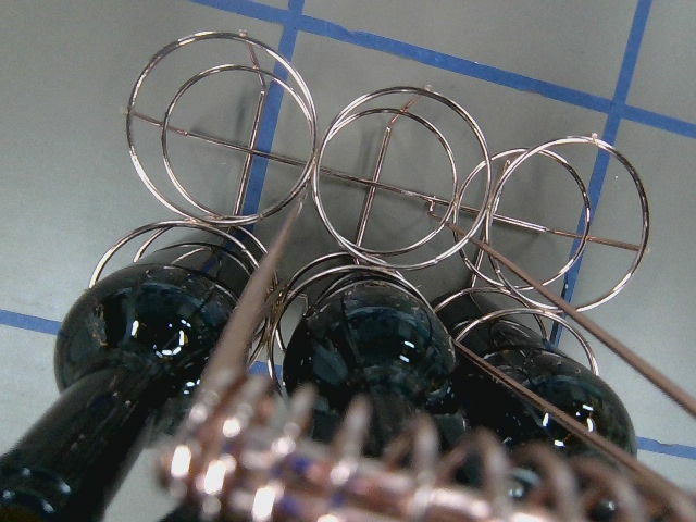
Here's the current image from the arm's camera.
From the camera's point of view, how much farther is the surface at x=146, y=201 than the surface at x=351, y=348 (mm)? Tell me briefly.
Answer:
Something like 168 millimeters.
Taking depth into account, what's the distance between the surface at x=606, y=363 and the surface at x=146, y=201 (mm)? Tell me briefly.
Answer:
I get 356 millimeters.
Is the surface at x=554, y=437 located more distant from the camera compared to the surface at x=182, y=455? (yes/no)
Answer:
Yes.
